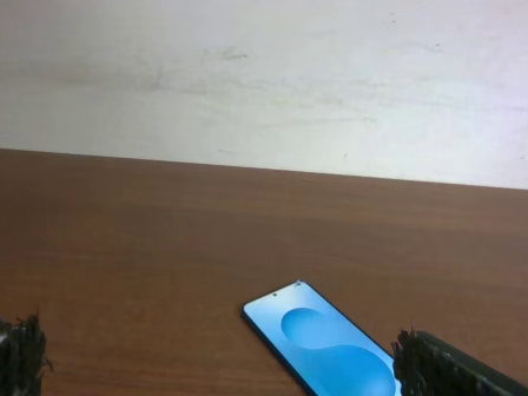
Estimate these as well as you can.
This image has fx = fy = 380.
Operator: Distance the end effector must still advance to draw even with the phone near (334, 358)?
a: 8.3 centimetres
b: 14.6 centimetres
Robot: b
Operator: How far above or below the gripper's pointing line does the phone near (334, 358) sit in the in-hand camera?
a: 16.1 centimetres up
b: 16.1 centimetres down
Robot: b
Operator: lateral offset of the phone near (334, 358) from the end effector's fingertips.
a: 8.3 centimetres left
b: 8.3 centimetres right
Robot: b
